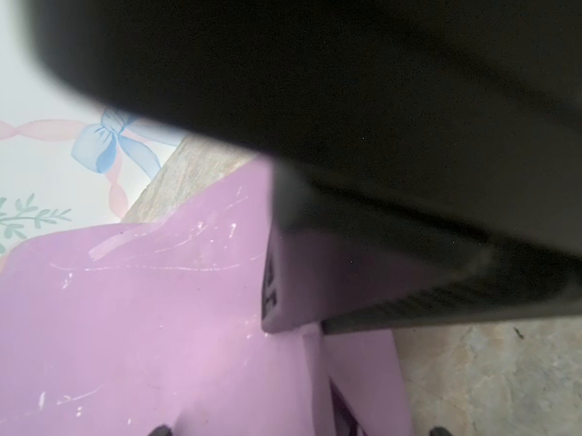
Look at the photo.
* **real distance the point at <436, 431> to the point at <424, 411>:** 0.05 meters
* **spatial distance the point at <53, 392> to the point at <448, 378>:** 0.17 meters
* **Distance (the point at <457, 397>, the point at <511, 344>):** 0.03 meters
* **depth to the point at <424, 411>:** 0.12 meters
